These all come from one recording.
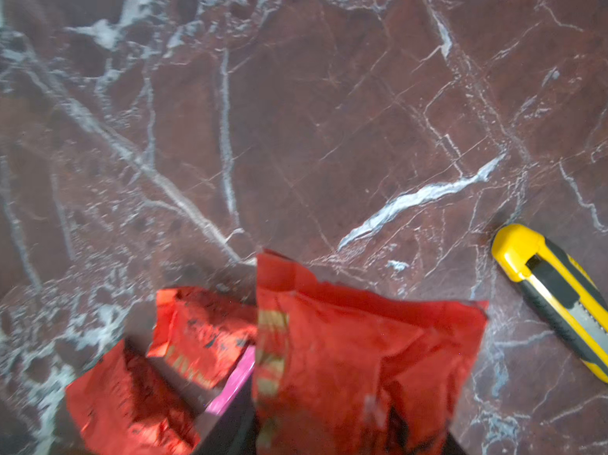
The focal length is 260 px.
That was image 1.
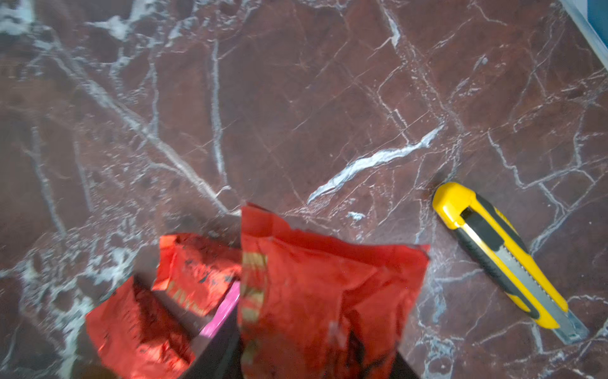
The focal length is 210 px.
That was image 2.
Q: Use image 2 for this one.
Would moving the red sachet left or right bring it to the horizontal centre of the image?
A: right
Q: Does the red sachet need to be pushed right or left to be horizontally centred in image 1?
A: right
